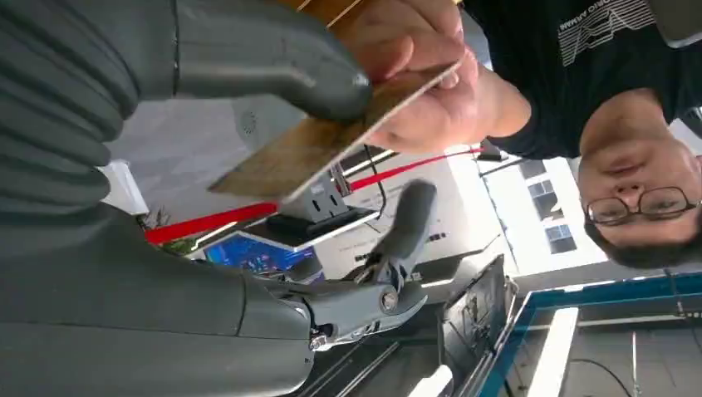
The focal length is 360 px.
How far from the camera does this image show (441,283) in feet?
19.67

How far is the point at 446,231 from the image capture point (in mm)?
5829

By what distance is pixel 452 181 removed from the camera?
5671mm

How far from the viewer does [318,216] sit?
1367 mm

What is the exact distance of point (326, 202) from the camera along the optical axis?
1.42 metres

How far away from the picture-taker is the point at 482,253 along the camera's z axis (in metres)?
5.56
